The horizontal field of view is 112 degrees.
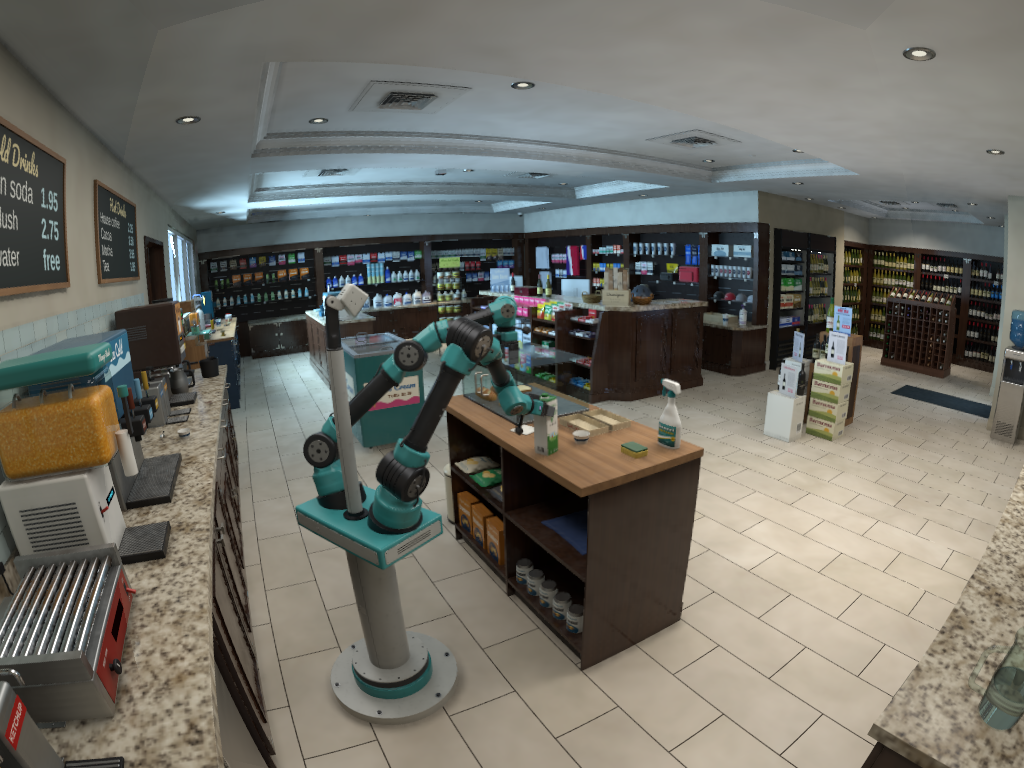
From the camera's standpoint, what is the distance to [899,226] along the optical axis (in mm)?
7792

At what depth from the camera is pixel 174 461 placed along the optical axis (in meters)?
1.868

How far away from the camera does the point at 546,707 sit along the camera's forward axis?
1.774m

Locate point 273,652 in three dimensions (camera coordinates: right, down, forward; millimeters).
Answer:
(-1098, 1236, 2019)

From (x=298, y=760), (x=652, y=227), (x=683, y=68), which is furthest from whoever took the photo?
(x=652, y=227)

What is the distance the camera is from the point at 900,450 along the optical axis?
3.908m

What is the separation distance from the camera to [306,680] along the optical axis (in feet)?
6.141

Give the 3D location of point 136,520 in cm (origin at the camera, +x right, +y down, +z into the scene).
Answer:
(-127.9, 46.5, 142.3)

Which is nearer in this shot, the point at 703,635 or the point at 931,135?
the point at 703,635

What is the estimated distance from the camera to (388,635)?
1780 millimetres

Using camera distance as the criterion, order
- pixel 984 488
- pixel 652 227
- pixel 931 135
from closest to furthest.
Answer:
pixel 931 135 → pixel 984 488 → pixel 652 227

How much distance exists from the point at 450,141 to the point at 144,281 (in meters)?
2.939

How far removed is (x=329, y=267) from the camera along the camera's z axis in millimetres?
10170

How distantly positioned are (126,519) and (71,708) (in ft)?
3.143

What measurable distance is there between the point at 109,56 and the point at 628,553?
280.8 centimetres

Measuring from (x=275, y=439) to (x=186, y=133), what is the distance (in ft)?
10.282

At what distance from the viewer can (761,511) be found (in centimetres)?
318.3

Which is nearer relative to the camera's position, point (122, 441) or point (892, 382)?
point (122, 441)

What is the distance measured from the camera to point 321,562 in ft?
9.156

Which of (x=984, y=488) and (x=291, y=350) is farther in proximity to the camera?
(x=291, y=350)

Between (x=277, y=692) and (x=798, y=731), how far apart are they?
2.091 m

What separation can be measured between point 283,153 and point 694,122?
10.909 feet

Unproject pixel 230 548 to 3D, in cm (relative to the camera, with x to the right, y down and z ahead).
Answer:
(-126.5, 73.9, 204.0)
